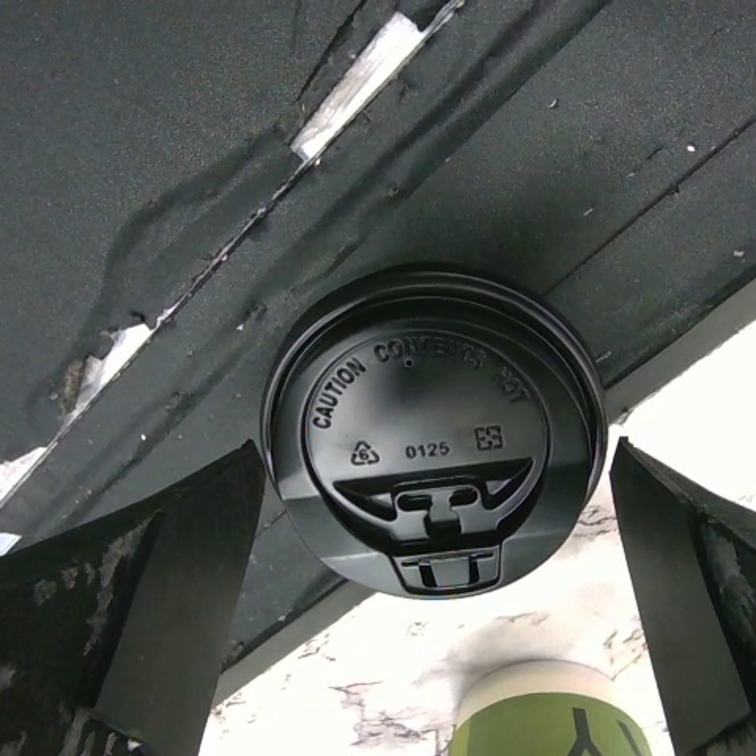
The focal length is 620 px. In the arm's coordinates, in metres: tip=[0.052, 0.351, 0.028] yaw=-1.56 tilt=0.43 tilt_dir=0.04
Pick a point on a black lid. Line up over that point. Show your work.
Black lid: pixel (435, 416)
Going straight down, the gripper lands at: (434, 457)
Offset right in the image ≈ 0.000 m
Offset up in the image ≈ 0.011 m
Image right, in the arm's axes = (cos(yaw), sin(yaw)) = (cos(-1.56), sin(-1.56)) = (0.011, -1.000)
Image up, in the arm's axes = (-sin(yaw), cos(yaw)) = (1.000, 0.011)
Move = offset right × image right + offset up × image up = 0.000 × (0.011, -1.000) + 0.011 × (1.000, 0.011) = (0.011, 0.000) m
New position = tip + move = (0.052, 0.351) + (0.011, 0.000) = (0.063, 0.351) m
Distance to move = √(0.011² + 0.000²) = 0.011 m
Lined up to begin with (within 0.02 m)? 0.011 < 0.02, so yes
